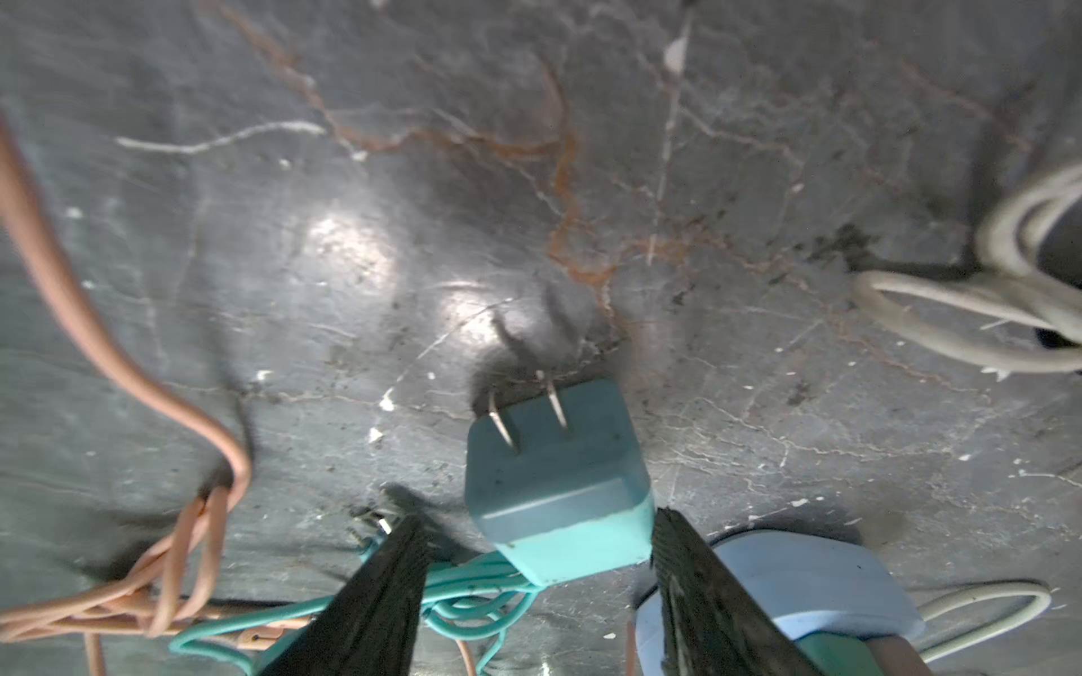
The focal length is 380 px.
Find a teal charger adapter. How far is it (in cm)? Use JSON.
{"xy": [558, 480], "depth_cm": 8.4}
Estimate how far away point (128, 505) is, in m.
0.110
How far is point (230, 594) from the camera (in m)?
0.142
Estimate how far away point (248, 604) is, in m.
0.148
